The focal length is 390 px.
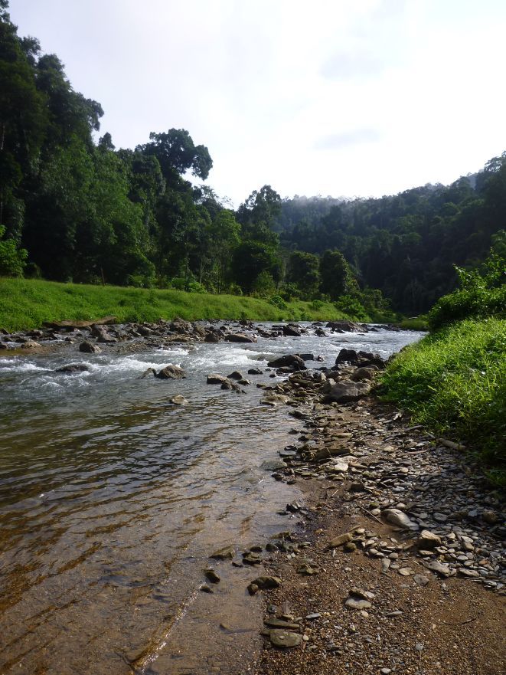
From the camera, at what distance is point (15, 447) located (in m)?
6.91

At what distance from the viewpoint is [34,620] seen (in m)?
3.20

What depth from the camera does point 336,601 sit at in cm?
329

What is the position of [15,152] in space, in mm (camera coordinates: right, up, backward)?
(-22795, 17794, -37219)

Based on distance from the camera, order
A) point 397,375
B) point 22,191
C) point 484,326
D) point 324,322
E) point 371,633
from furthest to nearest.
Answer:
point 324,322, point 22,191, point 484,326, point 397,375, point 371,633

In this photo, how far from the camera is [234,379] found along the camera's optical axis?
13609 mm

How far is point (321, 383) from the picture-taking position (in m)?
13.0

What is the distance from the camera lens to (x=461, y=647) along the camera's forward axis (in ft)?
8.79

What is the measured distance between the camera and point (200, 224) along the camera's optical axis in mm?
66875

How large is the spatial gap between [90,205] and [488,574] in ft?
150

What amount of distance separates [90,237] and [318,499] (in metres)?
43.2

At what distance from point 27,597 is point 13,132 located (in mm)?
44862

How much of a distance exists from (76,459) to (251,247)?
53.9 m

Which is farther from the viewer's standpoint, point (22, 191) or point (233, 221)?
point (233, 221)

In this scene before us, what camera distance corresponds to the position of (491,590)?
3.18 metres

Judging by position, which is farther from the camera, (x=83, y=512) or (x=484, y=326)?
(x=484, y=326)

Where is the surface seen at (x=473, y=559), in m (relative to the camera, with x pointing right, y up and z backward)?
(2.02, -2.04, -3.55)

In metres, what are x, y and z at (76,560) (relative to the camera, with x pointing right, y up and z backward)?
(-1.81, -2.29, -3.97)

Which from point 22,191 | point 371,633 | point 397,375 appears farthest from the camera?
point 22,191

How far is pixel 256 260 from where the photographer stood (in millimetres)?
58625

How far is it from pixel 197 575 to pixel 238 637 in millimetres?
898

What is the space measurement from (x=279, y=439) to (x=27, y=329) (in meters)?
22.1

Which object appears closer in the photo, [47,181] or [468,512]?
[468,512]
